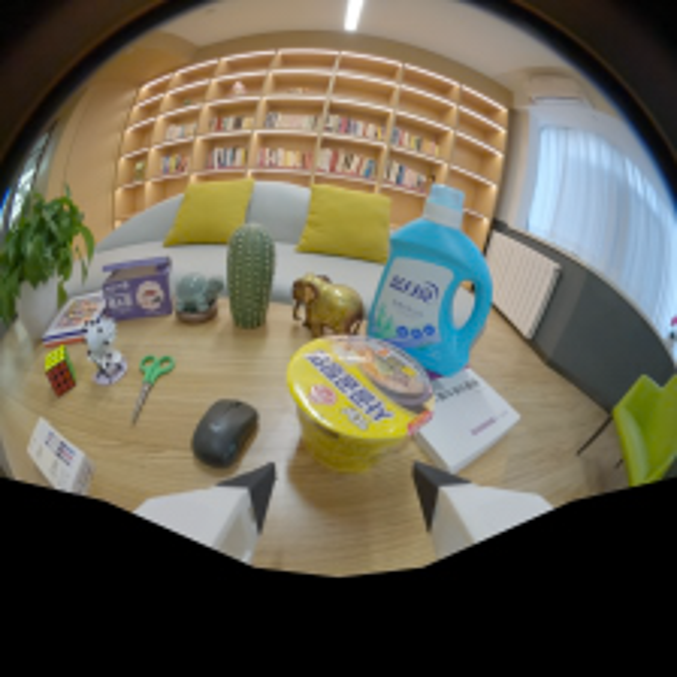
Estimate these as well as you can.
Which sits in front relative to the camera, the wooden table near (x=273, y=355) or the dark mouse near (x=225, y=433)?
That's the dark mouse.
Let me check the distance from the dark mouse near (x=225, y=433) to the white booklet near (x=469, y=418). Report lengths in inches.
12 in
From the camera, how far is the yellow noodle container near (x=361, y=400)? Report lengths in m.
It's about 0.22 m away.
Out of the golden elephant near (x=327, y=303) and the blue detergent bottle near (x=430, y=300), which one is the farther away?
The golden elephant is more distant.
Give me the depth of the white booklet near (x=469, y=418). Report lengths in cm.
Depth: 32 cm.
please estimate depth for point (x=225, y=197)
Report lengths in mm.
Somewhere near 1050 mm.
